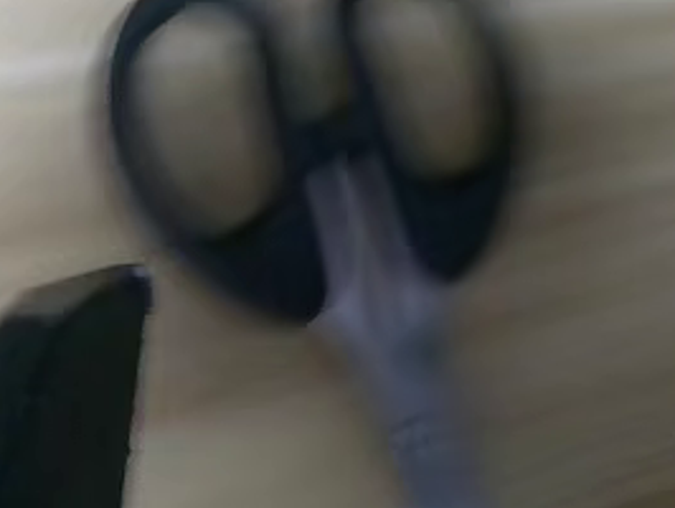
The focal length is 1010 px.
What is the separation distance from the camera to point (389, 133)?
157 millimetres

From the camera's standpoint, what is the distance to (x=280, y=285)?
14.7 cm

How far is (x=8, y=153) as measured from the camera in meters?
0.145

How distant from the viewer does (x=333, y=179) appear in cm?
15.6

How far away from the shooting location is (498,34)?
0.557 ft

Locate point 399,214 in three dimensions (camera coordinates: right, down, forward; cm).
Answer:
(1.0, -0.6, 15.7)

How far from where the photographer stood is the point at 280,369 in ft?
0.489

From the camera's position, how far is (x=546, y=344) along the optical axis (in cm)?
16.1

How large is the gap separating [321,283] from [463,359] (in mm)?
27

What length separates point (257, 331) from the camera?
149 mm

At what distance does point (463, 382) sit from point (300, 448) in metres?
0.028

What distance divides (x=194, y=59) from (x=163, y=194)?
2.3cm

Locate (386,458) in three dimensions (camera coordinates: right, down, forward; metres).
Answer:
(0.007, 0.031, 0.150)

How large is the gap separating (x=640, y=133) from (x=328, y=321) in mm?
67

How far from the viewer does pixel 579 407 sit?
160 mm

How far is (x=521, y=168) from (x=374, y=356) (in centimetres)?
4.1

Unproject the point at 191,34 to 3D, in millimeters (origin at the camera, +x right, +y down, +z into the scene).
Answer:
(-23, -35, 155)
